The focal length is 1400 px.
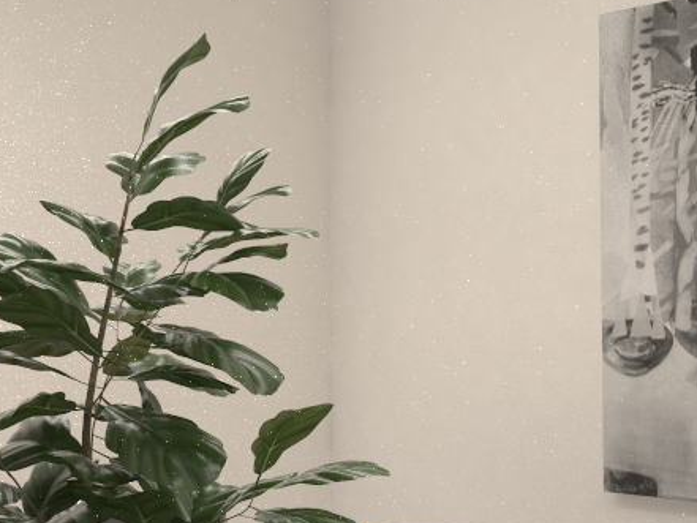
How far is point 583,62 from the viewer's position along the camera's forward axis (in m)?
3.59

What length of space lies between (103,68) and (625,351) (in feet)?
5.17

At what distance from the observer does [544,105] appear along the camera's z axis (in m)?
3.69

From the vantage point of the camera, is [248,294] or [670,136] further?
[670,136]

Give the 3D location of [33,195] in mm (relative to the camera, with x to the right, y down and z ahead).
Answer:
(-818, -172, 3643)

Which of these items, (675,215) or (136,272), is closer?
(136,272)

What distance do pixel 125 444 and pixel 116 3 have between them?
2914 millimetres

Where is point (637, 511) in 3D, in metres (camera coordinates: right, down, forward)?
(0.71, 0.61, 3.43)

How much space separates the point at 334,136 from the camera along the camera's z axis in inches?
170

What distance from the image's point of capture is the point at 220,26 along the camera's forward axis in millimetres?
4068

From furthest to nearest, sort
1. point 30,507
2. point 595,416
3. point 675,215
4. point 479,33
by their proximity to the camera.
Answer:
point 479,33
point 595,416
point 675,215
point 30,507

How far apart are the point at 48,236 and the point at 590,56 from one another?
1478mm

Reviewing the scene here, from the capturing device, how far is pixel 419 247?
4022 millimetres

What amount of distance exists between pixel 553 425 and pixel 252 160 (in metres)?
2.53

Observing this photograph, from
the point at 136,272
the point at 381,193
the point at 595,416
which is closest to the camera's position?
the point at 136,272

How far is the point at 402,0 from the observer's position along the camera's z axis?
13.5ft

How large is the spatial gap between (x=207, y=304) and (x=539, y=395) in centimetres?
99

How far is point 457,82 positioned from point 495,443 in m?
1.01

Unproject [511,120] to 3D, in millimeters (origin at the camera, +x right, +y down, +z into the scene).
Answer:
(438, -378, 3774)

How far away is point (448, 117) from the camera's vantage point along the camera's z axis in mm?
3951

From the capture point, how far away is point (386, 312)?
4.12 metres

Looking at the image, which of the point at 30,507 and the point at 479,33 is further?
the point at 479,33

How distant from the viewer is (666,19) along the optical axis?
3.35m
